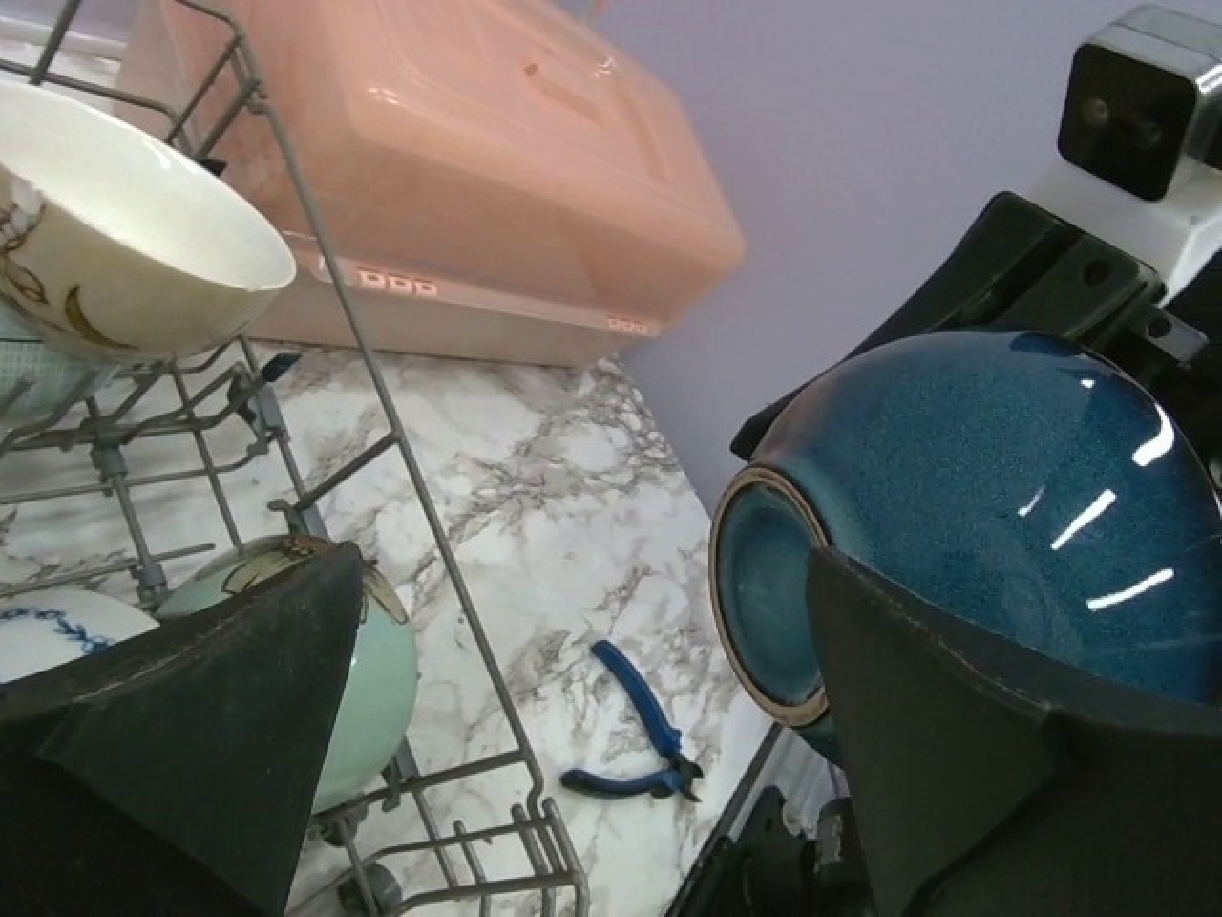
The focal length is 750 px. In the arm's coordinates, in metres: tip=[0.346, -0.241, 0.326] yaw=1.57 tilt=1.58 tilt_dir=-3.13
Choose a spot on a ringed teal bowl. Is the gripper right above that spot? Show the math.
Ringed teal bowl: pixel (379, 692)
Spot straight below the gripper: (60, 849)
Offset right in the picture ≈ 0.057 m
Offset up in the picture ≈ 0.046 m
Picture right, in the arm's axes = (cos(yaw), sin(yaw)) = (cos(1.57), sin(1.57)) = (0.001, 1.000)
Picture up, in the arm's axes = (-sin(yaw), cos(yaw)) = (-1.000, 0.001)
Move = offset right × picture right + offset up × picture up = 0.057 × (0.001, 1.000) + 0.046 × (-1.000, 0.001) = (-0.046, 0.057) m
Goal = tip + move = (0.346, -0.241) + (-0.046, 0.057) = (0.300, -0.184) m
Distance to move = √((-0.046)² + 0.057²) = 0.073 m
Lined up (within 0.02 m)? 0.073 ≥ 0.02, so no
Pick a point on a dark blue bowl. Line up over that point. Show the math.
Dark blue bowl: pixel (995, 469)
Spot straight below the gripper: (60, 849)
Offset right in the picture ≈ 0.044 m
Offset up in the picture ≈ 0.011 m
Picture right, in the arm's axes = (cos(yaw), sin(yaw)) = (cos(1.57), sin(1.57)) = (0.001, 1.000)
Picture up, in the arm's axes = (-sin(yaw), cos(yaw)) = (-1.000, 0.001)
Move = offset right × picture right + offset up × picture up = 0.044 × (0.001, 1.000) + 0.011 × (-1.000, 0.001) = (-0.011, 0.044) m
Goal = tip + move = (0.346, -0.241) + (-0.011, 0.044) = (0.335, -0.197) m
Distance to move = √((-0.011)² + 0.044²) = 0.045 m
Already lined up (within 0.02 m)? 0.045 ≥ 0.02, so no
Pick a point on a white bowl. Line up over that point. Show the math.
White bowl: pixel (138, 258)
Spot straight below the gripper: (60, 849)
Offset right in the picture ≈ -0.093 m (measured parallel to the ground, though from here the point appears right of the landing spot)
Offset up in the picture ≈ 0.130 m
Picture right, in the arm's axes = (cos(yaw), sin(yaw)) = (cos(1.57), sin(1.57)) = (0.001, 1.000)
Picture up, in the arm's axes = (-sin(yaw), cos(yaw)) = (-1.000, 0.001)
Move = offset right × picture right + offset up × picture up = -0.093 × (0.001, 1.000) + 0.130 × (-1.000, 0.001) = (-0.130, -0.093) m
Goal = tip + move = (0.346, -0.241) + (-0.130, -0.093) = (0.216, -0.334) m
Distance to move = √((-0.130)² + (-0.093)²) = 0.160 m
Already lined up (within 0.02 m)? 0.160 ≥ 0.02, so no
